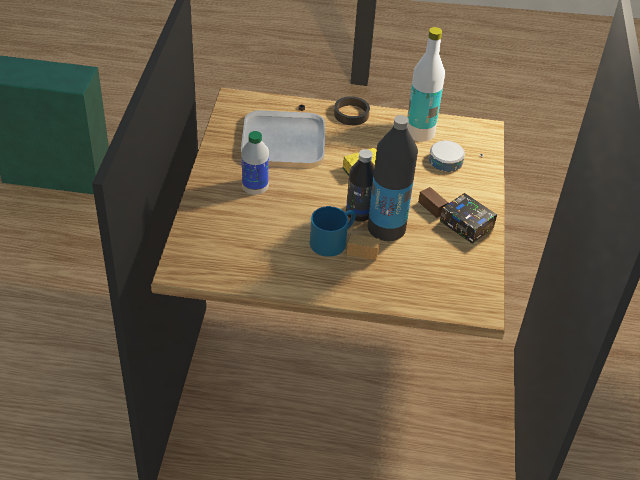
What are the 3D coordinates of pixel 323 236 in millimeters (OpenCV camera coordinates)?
(8, -8, 2101)

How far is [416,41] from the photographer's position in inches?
173.99

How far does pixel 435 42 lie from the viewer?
2.266m

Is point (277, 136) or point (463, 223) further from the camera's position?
point (277, 136)

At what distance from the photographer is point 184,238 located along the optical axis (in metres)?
2.161

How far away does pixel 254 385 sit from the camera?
3010 mm

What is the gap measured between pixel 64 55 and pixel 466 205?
2.564 metres

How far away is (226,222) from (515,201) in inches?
69.18

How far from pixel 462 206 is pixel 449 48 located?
2331 mm

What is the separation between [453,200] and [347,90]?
1.985m

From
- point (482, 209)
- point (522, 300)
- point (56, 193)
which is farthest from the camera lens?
point (56, 193)

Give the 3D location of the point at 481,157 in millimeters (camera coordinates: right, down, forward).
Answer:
(402, -205, 2411)

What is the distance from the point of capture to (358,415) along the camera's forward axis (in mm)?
2949

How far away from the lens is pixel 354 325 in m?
3.202

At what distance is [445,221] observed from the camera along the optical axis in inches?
87.59

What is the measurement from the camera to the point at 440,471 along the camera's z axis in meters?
2.823

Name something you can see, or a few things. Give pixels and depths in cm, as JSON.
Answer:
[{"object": "bottle", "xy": [426, 90], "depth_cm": 233.5}]
